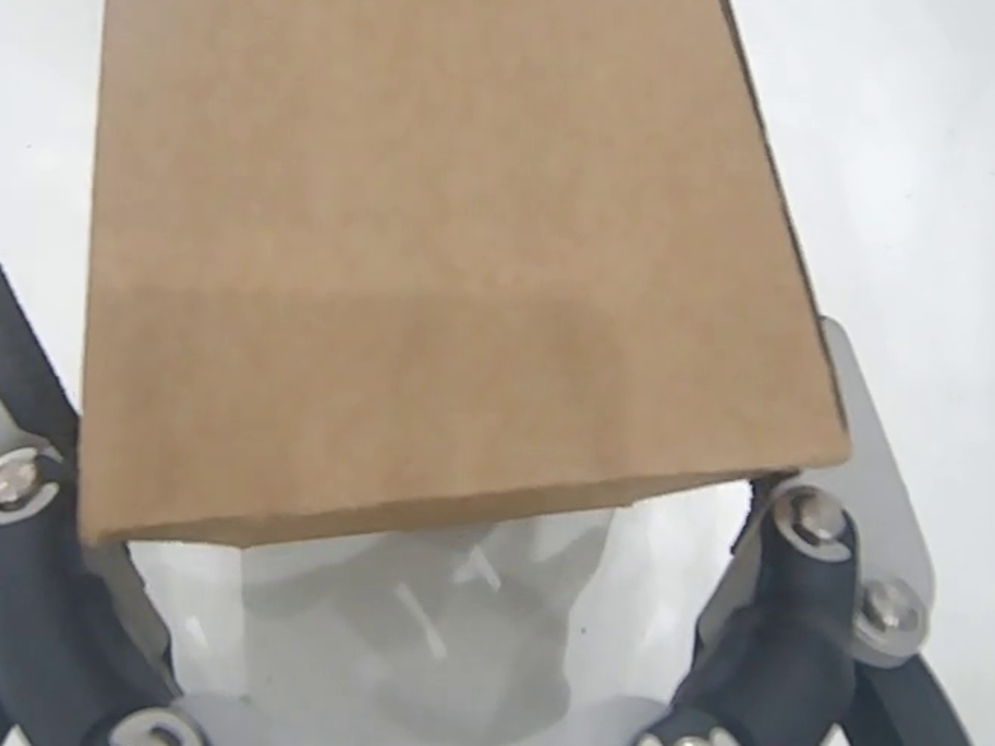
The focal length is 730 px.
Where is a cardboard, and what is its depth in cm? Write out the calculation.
Location: (442, 225)
Edges: (94, 189), (758, 121)
Size in the image = √((758 − 94)² + (189 − 121)²) = 667 px
Physical size ≈ 8.0 cm
Depth = focal length × physical size / size in the image = 730 × 8.0 / 667 = 8.8 cm
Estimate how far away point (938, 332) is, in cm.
17.2
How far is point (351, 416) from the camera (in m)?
0.072
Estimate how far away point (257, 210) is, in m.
0.080
